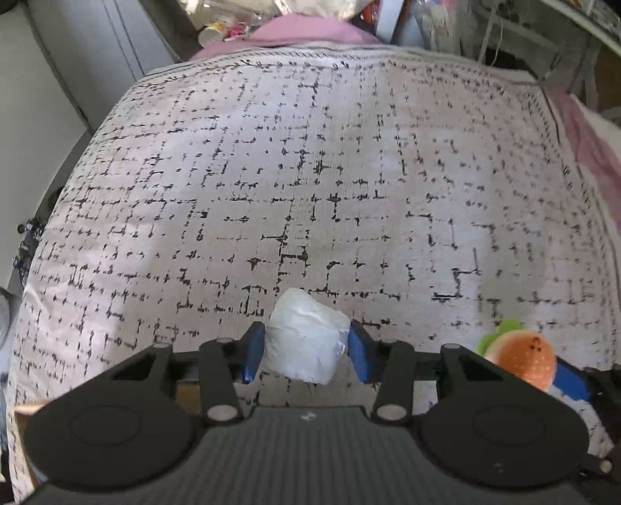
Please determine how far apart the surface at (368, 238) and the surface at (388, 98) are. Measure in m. 0.207 metres
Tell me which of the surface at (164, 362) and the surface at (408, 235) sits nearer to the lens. the surface at (164, 362)
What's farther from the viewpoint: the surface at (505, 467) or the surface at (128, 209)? the surface at (128, 209)
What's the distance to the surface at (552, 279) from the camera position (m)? 0.193 metres
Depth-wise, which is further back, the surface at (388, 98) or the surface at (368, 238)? the surface at (388, 98)
